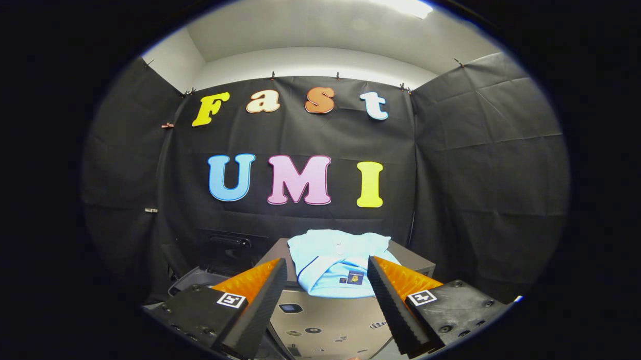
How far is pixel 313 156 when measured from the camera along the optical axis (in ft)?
3.291

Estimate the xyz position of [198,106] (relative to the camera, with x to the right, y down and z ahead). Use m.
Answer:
(-1.029, -0.724, 1.002)

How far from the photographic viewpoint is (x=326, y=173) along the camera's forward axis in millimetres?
990

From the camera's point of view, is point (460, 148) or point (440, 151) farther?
point (440, 151)

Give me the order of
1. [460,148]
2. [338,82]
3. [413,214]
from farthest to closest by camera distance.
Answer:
[338,82] → [413,214] → [460,148]

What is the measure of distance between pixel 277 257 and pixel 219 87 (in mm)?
1550

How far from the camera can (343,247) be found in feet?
1.305

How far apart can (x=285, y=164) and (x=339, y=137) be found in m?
0.384

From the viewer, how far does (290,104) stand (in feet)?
3.478

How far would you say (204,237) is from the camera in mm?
534

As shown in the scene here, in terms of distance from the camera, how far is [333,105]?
1086mm

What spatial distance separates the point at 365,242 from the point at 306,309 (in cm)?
27.2

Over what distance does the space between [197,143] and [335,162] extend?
3.231 feet

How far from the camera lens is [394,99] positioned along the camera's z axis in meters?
1.130

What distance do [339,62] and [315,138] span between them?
100.9cm

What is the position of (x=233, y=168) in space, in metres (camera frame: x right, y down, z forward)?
(-0.528, -0.085, 0.936)

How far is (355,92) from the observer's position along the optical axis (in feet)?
3.655

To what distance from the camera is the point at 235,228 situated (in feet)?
2.797

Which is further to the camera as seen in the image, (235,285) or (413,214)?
(413,214)

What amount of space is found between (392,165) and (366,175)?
202 millimetres

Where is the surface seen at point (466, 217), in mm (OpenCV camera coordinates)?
(780, 219, 632)

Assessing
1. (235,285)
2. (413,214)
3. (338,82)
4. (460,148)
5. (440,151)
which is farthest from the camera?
(338,82)

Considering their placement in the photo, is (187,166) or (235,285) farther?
(187,166)
